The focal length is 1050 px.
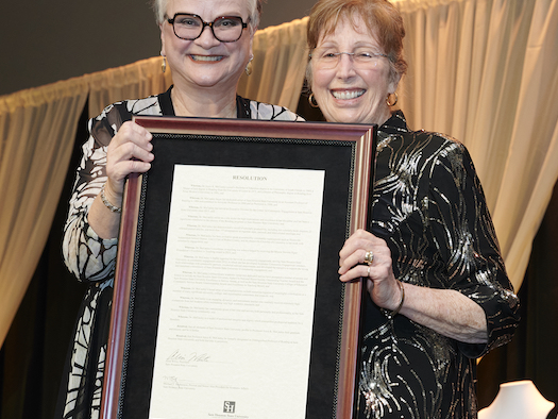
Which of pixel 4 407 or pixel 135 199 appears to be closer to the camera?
pixel 135 199

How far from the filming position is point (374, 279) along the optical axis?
158 centimetres

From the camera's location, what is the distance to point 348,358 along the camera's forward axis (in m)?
1.57

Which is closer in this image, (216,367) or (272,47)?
(216,367)

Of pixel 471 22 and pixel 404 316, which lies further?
pixel 471 22

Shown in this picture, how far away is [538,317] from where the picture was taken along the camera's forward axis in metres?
3.86

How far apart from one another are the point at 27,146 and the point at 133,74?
2.94ft

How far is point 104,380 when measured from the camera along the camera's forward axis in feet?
5.35

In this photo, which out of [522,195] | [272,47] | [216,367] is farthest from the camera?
[272,47]

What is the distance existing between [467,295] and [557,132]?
215 cm

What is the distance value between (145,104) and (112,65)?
13.6 ft

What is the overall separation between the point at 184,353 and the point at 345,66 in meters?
0.63

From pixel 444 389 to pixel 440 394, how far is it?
0.02m

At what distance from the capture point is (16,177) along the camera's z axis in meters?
6.05

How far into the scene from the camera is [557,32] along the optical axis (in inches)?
151

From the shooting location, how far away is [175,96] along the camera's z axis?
6.50 feet

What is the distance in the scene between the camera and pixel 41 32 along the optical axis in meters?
6.50

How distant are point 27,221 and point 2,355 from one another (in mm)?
921

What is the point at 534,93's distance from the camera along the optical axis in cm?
380

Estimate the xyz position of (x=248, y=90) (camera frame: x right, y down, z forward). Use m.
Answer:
(-0.15, -0.57, 5.04)

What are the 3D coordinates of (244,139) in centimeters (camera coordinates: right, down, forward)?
(-5, -11, 167)

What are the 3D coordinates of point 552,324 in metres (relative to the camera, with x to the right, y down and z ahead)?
(1.00, 0.42, 3.80)

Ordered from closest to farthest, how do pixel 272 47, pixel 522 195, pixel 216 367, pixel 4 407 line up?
pixel 216 367 < pixel 522 195 < pixel 272 47 < pixel 4 407
